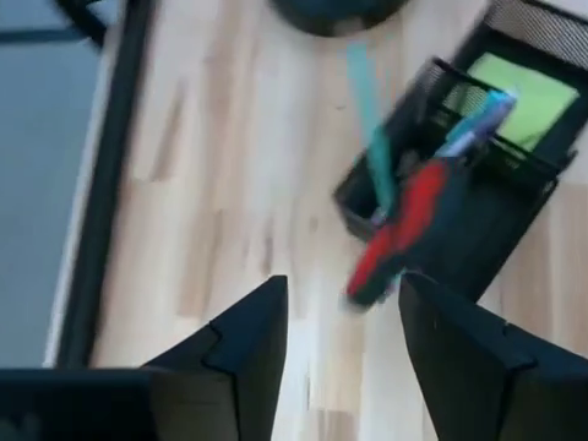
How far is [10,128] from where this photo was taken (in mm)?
1457

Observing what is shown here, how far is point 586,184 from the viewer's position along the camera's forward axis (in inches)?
10.81

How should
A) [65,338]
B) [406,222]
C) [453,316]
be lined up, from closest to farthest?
[453,316]
[406,222]
[65,338]

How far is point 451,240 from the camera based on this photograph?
0.280m

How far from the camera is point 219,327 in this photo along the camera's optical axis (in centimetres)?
7.4

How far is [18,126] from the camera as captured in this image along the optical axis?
1.444 metres

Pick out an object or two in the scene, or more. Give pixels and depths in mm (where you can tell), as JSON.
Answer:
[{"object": "blue pen", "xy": [482, 120], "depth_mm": 207}, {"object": "teal pen", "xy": [371, 123]}]

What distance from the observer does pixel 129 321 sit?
0.333 meters

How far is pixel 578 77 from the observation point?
0.283 meters

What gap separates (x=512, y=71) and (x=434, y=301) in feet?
0.921

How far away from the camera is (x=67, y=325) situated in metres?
0.330

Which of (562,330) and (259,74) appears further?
(259,74)

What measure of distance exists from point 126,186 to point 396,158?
0.777 feet

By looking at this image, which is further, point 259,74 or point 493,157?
point 259,74

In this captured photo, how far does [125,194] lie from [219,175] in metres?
0.090

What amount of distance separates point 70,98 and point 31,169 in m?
0.277

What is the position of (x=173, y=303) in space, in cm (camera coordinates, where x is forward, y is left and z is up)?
(32.8, 9.8, -6.8)

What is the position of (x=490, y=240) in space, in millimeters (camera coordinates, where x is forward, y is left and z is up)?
(272, -138, -14)
